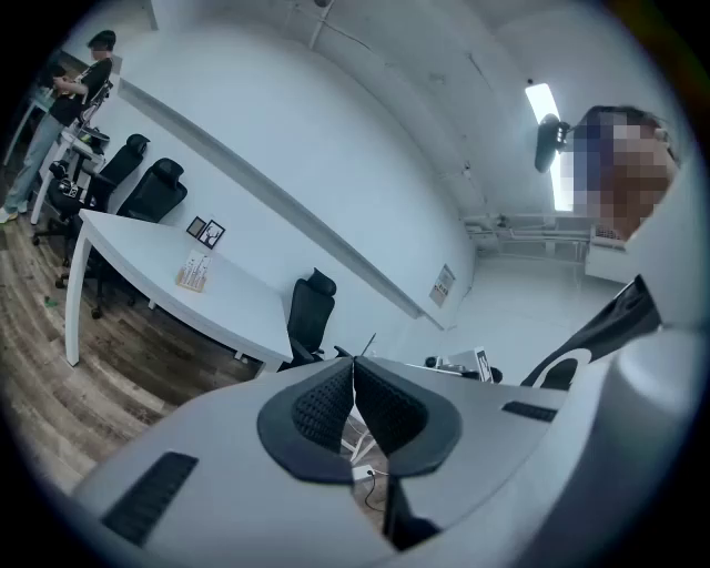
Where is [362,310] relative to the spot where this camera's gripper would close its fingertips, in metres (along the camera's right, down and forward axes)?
(0.081, 0.262, 1.691)

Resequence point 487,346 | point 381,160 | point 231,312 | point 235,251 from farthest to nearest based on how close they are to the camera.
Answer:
point 487,346
point 381,160
point 235,251
point 231,312

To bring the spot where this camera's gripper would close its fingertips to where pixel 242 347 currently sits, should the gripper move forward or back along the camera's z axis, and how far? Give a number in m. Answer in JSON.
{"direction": "forward", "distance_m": 0.361}

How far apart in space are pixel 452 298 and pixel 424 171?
184.9 centimetres

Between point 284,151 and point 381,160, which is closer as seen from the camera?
point 284,151

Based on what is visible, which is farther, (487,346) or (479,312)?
(479,312)

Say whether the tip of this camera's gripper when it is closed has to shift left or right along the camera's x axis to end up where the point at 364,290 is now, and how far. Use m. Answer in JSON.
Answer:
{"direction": "right", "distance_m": 0.102}

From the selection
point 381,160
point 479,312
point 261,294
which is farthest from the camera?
point 479,312

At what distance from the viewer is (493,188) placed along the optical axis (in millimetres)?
1527

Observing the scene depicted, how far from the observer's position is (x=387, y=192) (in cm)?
156.7

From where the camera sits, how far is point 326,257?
1.536 meters

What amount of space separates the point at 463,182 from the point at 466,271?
140.3 cm

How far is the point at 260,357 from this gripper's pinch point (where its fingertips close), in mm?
553

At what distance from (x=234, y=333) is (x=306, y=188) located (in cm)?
119.6

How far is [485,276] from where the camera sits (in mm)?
2370

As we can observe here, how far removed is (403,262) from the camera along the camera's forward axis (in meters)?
1.779

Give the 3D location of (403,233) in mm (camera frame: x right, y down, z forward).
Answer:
(530, -516, 1727)

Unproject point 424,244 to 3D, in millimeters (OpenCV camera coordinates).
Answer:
(844, -442, 1898)

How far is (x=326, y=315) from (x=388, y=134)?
2.014 metres

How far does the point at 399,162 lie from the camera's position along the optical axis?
1.574 metres

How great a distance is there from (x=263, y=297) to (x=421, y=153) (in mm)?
2296

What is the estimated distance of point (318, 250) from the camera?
1493mm

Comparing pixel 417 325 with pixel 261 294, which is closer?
pixel 261 294

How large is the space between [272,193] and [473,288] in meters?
3.054

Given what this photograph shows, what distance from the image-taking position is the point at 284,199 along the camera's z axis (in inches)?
50.30

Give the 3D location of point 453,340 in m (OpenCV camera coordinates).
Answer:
(1.490, 0.887, 2.226)

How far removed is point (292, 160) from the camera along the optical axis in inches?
44.13
